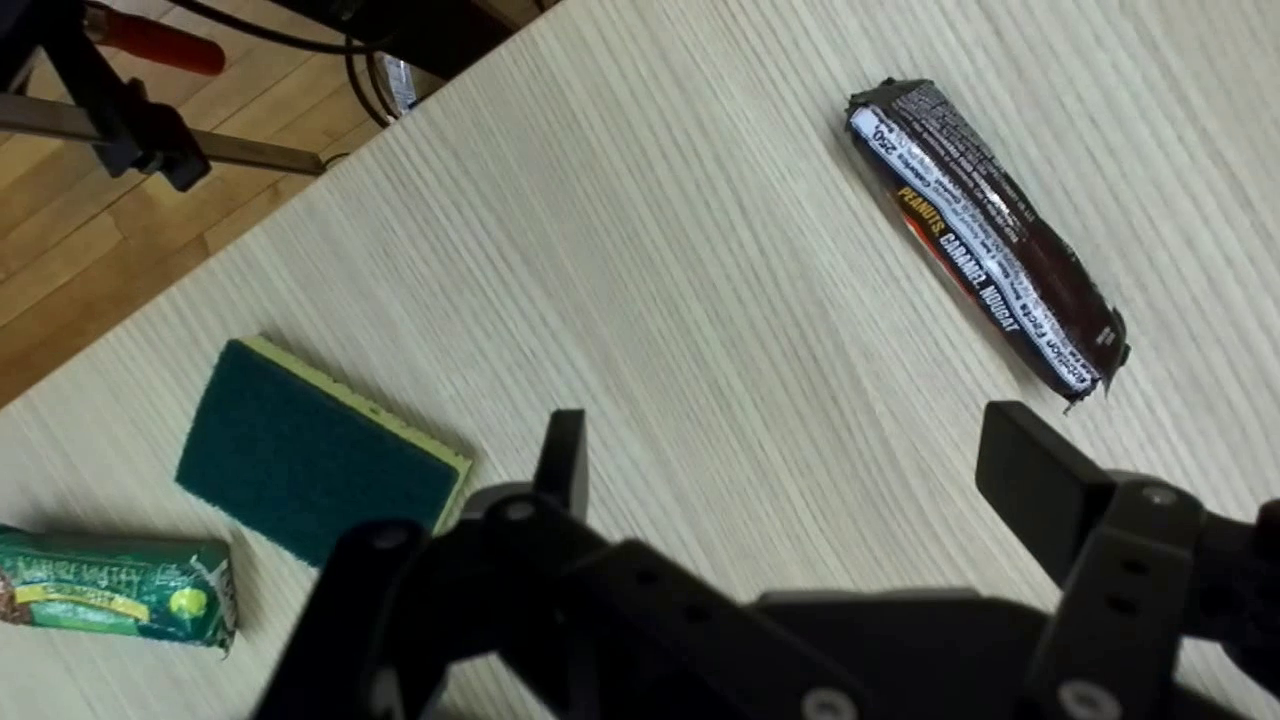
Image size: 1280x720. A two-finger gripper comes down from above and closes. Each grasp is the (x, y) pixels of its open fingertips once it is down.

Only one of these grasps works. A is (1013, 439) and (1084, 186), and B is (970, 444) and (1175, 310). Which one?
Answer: A

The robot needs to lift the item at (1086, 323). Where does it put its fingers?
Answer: [[911, 287], [1041, 188]]

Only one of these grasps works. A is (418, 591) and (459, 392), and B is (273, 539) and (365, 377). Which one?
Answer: B

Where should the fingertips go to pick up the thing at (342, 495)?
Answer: [[314, 559], [400, 404]]

